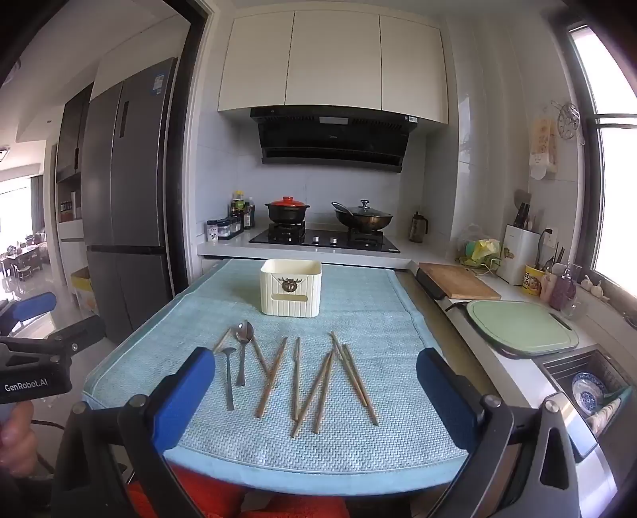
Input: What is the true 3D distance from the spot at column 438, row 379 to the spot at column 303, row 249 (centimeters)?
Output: It's about 104.3 cm.
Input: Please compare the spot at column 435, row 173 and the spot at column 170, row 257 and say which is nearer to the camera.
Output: The closer one is the spot at column 170, row 257.
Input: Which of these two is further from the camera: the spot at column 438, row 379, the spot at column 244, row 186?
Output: That's the spot at column 244, row 186.
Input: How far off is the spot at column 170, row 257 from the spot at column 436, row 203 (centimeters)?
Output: roughly 148.5 cm
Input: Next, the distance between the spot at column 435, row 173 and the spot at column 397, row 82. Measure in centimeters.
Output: Roughly 58.6 cm in a straight line.
